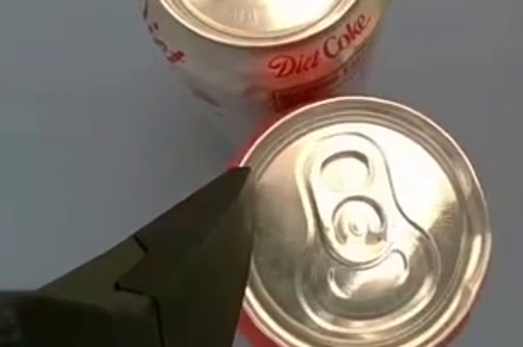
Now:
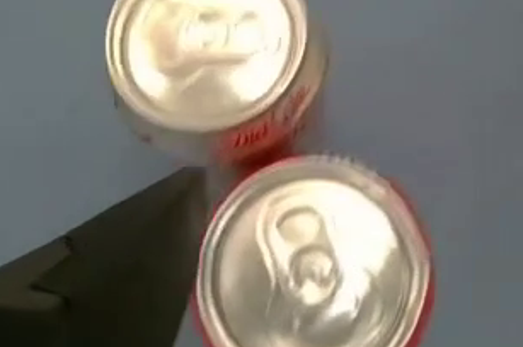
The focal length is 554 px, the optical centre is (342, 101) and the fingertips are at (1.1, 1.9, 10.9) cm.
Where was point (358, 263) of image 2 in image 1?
[411, 221]
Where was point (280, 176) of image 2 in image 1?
[330, 112]
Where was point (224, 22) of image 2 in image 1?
out of view
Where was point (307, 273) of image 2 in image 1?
[352, 226]
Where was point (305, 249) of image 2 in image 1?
[352, 199]
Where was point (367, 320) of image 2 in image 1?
[416, 288]
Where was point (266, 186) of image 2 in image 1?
[313, 122]
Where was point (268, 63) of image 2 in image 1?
out of view
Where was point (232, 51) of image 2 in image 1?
out of view
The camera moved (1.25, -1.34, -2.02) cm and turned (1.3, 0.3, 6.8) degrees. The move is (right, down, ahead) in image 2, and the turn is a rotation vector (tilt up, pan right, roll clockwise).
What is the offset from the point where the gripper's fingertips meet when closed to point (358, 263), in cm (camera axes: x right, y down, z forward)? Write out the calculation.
Match in image 1: (411, 221)
Lens distortion: small
Corrected for the turn = (411, 221) rotated by (-1.3, -0.3, -6.8) degrees = (423, 225)
Shift in x = 423 - 358 = 65 px
Pixels from centre = 423 - 342 = 81 px
Depth = (focal length * move right - pixels from centre * move ahead) / shift = (554 * 1.25 - 81 * (-2.02)) / 65 = (692.5 - (-163.62)) / 65 = 856.12 / 65 = 13.2 cm
Right of the camera = (x - centre x) * depth / focal length = (358 - 342) * 13.2 / 554 = 0.4 cm
Down from the camera = (y - centre y) * depth / focal length = (263 - 101) * 13.2 / 554 = 3.9 cm
From the fingertips = (right, down, depth) - fingertips = (0.4, 3.9, 13.2) - (1.1, 1.9, 10.9) = (-0.7, 2.0, 2.3) cm
Would the fingertips close on that exact spot? no
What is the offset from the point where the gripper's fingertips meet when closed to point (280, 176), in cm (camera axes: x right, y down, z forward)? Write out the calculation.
Match in image 1: (330, 112)
Lens distortion: small
Corrected for the turn = (330, 112) rotated by (-1.3, -0.3, -6.8) degrees = (329, 126)
Shift in y = 126 - 176 = -50 px
Pixels from centre = 126 - 101 = 25 px
Depth = (focal length * move down - pixels from centre * move ahead) / shift = (554 * (-1.34) - 25 * (-2.02)) / (-50) = (-742.36 - (-50.5)) / (-50) = -691.86 / (-50) = 13.8 cm
Right of the camera = (x - centre x) * depth / focal length = (280 - 342) * 13.8 / 554 = -1.5 cm
Down from the camera = (y - centre y) * depth / focal length = (176 - 101) * 13.8 / 554 = 1.9 cm
From the fingertips = (right, down, depth) - fingertips = (-1.5, 1.9, 13.8) - (1.1, 1.9, 10.9) = (-2.6, 0.0, 2.9) cm
Would the fingertips close on that exact spot? no
